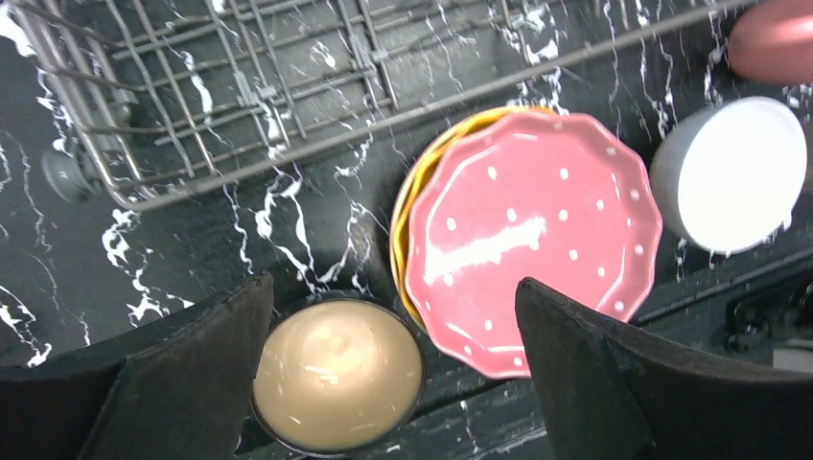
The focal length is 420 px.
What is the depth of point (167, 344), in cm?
8.3
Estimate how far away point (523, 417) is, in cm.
40.9
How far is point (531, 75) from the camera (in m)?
0.332
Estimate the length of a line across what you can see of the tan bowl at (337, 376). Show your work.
Physical size ~ 11.9 cm
Edge pixels: (261, 421), (409, 332)
Size in pixels = sqrt((409 - 261)**2 + (421 - 332)**2) = 173 px
